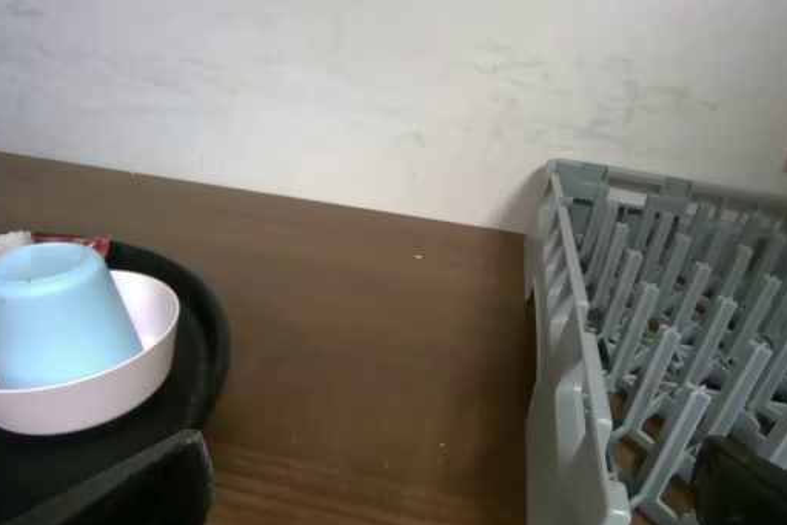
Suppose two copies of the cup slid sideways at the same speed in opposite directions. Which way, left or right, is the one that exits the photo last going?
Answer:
right
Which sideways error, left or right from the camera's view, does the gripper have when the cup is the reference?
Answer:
right
